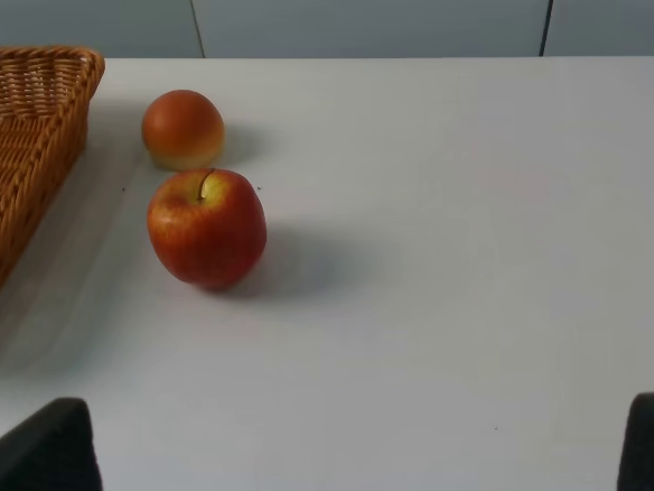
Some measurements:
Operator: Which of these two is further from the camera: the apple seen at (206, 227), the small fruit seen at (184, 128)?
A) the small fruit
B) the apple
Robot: A)
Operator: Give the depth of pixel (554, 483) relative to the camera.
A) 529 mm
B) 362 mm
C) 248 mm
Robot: B)
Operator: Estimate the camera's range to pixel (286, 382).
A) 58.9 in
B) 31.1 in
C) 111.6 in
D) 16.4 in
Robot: D)
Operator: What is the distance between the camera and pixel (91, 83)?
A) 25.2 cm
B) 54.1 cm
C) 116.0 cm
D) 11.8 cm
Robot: B)
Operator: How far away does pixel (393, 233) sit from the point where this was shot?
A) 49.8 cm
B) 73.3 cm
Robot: A)
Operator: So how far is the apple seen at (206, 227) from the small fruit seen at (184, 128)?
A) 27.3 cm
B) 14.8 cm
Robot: B)
